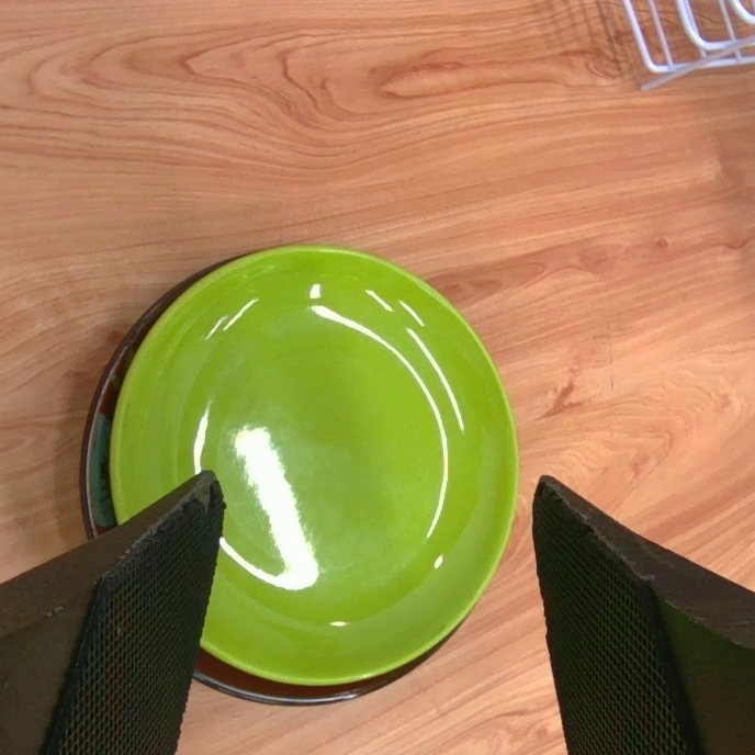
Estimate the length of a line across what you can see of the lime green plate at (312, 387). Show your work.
True size ≈ 14.9 cm
Opposite edges: (201, 281), (438, 640)
Size in the image = √((438 - 201)² + (640 - 281)²) = 430 px
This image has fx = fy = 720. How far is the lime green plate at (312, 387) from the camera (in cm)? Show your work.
Depth = focal length × true size / size in the image = 720 × 14.9 / 430 = 24.9 cm
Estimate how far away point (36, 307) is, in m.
0.235
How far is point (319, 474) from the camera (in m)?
0.259
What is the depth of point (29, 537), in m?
0.225
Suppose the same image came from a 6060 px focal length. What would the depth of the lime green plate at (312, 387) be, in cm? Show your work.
Depth = focal length × true size / size in the image = 6060 × 14.9 / 430 = 210.0 cm
